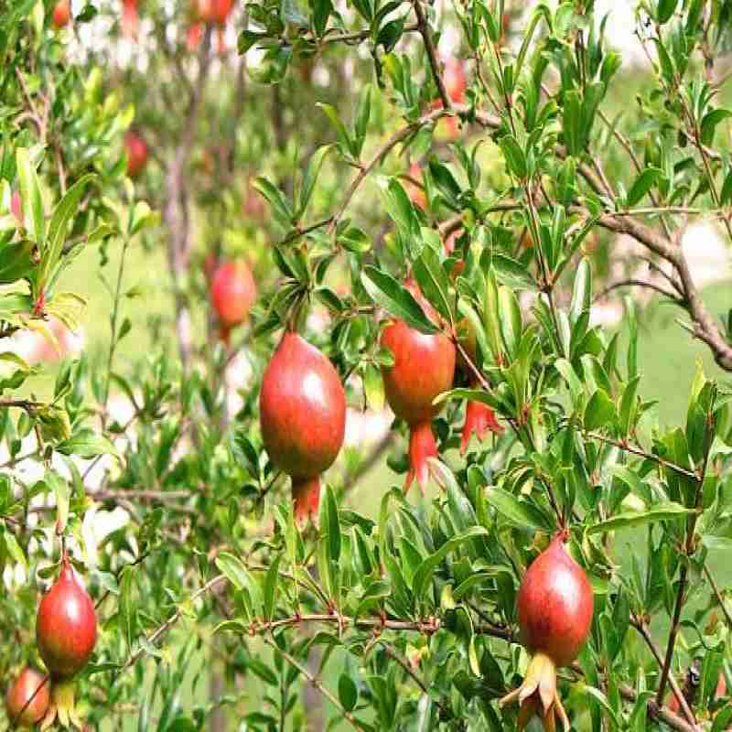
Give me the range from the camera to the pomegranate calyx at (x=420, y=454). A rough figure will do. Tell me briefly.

That's 1.00 metres.

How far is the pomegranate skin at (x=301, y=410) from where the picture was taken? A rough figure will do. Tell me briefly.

Close to 0.96 metres.

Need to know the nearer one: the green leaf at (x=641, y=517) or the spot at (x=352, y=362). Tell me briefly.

The nearer one is the green leaf at (x=641, y=517).

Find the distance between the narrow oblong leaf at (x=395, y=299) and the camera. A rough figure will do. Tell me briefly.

I'd estimate 0.96 metres.

